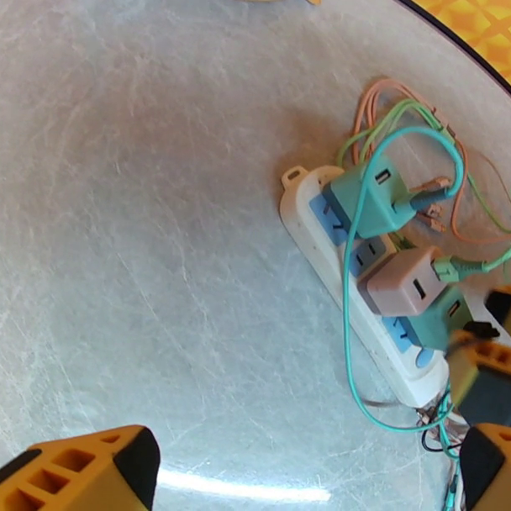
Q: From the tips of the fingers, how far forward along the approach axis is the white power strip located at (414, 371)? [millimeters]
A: Roughly 121 mm.
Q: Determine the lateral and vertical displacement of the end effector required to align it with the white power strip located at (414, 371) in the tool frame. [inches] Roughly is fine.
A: Aligning the claw with the white power strip located at (414, 371) in the tool frame takes 3 in to the right and 4 in down.
